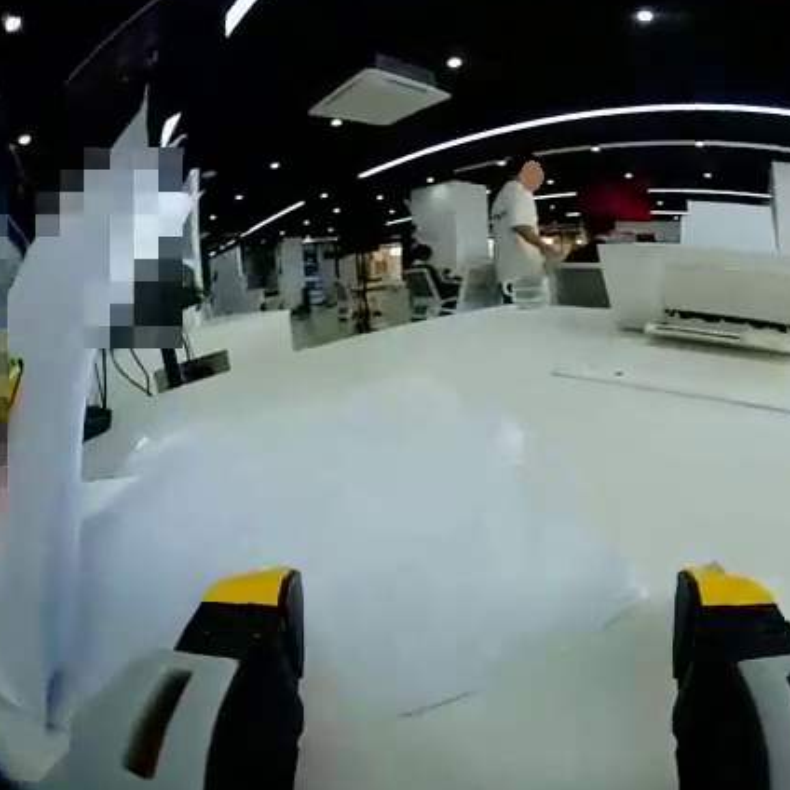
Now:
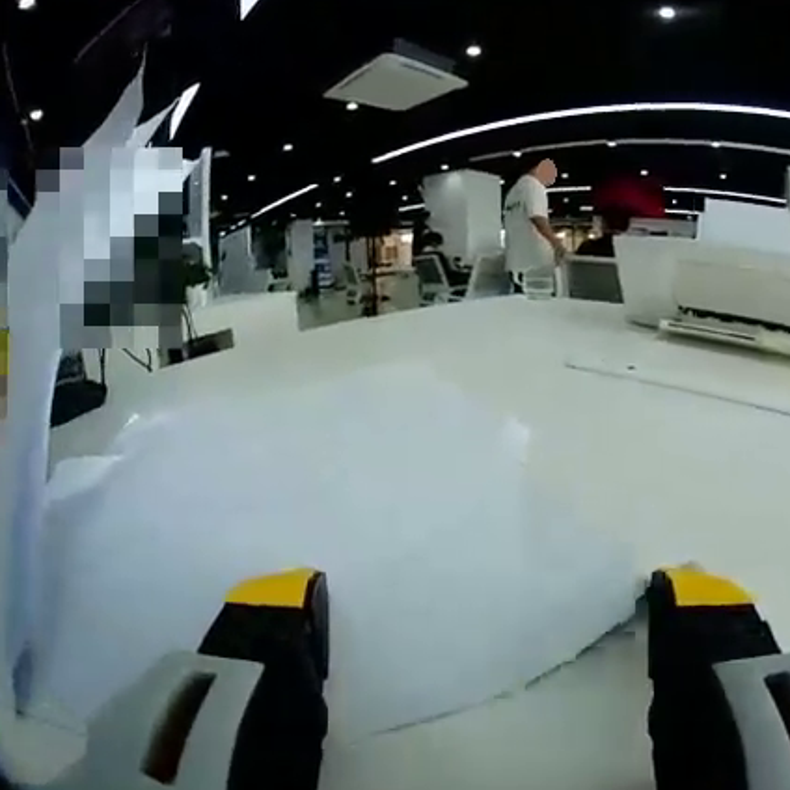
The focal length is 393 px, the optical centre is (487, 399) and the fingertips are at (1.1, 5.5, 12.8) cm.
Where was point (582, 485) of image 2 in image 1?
[573, 487]
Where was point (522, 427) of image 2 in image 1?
[517, 431]
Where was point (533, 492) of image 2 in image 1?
[528, 495]
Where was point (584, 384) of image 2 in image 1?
[574, 391]
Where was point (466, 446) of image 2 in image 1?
[464, 455]
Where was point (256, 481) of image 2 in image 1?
[269, 496]
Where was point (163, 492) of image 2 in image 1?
[180, 510]
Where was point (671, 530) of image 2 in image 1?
[663, 530]
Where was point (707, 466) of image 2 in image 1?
[690, 464]
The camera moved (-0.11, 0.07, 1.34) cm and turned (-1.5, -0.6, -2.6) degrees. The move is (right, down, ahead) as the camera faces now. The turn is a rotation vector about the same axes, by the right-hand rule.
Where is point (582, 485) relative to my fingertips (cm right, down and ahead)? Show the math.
Same point in image 1: (573, 487)
Lens distortion: small
With the camera's turn undone = (573, 487) rotated by (1.5, 0.6, 2.6) degrees = (573, 480)
Parallax in x = 573 − 582 = -9 px, too small to triangulate
Estimated depth ≈ 17.5 cm
Right of the camera ≈ 4.4 cm
Down from the camera ≈ 4.0 cm
Offset = (right, down, depth) − fingertips = (4.4, 4.0, 17.5) − (1.1, 5.5, 12.8) = (3.3, -1.5, 4.7) cm
Between the fingers? no
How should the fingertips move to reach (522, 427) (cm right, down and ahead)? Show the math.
Same point in image 1: (517, 431)
Lens distortion: small
With the camera's turn undone = (517, 431) rotated by (1.5, 0.6, 2.6) degrees = (520, 422)
Parallax in y = 422 − 427 = -5 px, too small to triangulate
Estimated depth ≈ 23.6 cm
Right of the camera = (x − centre x) × depth ÷ focal length = (522 − 487) × 23.6 ÷ 393 = 2.1 cm
Down from the camera = (y − centre y) × depth ÷ focal length = (427 − 399) × 23.6 ÷ 393 = 1.7 cm
Offset = (right, down, depth) − fingertips = (2.1, 1.7, 23.6) − (1.1, 5.5, 12.8) = (1.0, -3.8, 10.8) cm
Between the fingers? no
